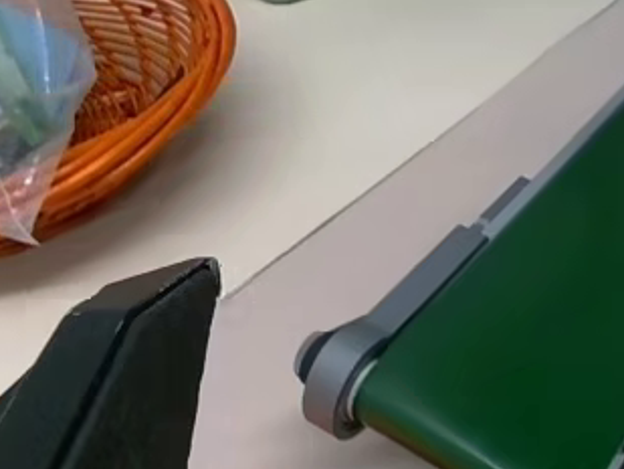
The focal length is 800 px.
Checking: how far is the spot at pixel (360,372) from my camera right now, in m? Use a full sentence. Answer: The z-distance from the camera to the spot at pixel (360,372) is 0.250 m.
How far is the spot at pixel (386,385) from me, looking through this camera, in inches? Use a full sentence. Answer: The depth of the spot at pixel (386,385) is 9.6 in.
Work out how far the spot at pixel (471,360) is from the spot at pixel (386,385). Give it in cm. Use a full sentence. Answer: The actual distance between the spot at pixel (471,360) and the spot at pixel (386,385) is close to 2.7 cm.
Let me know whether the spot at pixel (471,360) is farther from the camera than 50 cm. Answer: No
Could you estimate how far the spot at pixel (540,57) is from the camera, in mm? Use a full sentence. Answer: The camera sees the spot at pixel (540,57) at a depth of 519 mm.
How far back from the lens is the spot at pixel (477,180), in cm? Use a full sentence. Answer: The camera sees the spot at pixel (477,180) at a depth of 42.5 cm.
